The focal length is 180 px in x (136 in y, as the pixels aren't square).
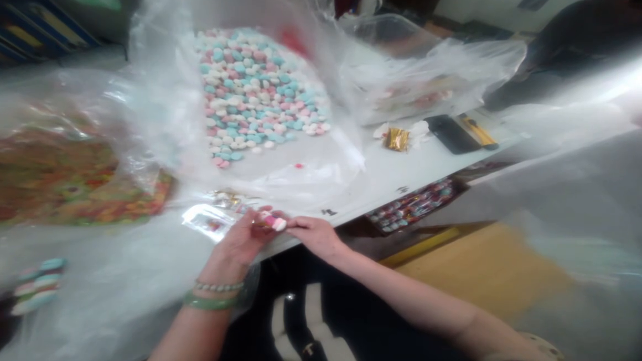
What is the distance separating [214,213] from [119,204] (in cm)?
20.6

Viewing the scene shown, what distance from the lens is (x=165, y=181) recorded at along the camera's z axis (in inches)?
15.41

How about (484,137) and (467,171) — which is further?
(467,171)

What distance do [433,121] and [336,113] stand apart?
275 millimetres

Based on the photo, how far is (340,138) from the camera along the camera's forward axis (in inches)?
19.39

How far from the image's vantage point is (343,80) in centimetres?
49.5

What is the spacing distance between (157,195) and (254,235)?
26.8 cm

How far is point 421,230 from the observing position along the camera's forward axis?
94.8cm

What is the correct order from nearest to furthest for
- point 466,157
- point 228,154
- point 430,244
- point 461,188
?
point 228,154, point 466,157, point 430,244, point 461,188

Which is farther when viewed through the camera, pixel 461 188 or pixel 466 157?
pixel 461 188

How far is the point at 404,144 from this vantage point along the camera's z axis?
489mm

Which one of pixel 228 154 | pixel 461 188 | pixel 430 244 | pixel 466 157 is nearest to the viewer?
pixel 228 154

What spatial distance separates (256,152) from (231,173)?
3.91 inches

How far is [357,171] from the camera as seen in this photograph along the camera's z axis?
1.366ft

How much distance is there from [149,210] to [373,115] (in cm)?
63.7

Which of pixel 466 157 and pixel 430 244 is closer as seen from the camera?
pixel 466 157

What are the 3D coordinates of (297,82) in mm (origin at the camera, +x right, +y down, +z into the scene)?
(-65, -356, 490)

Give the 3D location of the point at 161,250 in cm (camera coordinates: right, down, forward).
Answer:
(-29.7, 17.3, 30.0)

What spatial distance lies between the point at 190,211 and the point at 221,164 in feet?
0.545

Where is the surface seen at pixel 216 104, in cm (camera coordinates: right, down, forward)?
(-26.7, -25.8, 43.6)

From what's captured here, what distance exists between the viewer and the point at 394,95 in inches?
19.31

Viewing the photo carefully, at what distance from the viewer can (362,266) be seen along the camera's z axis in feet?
0.888

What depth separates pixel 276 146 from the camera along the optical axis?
476mm
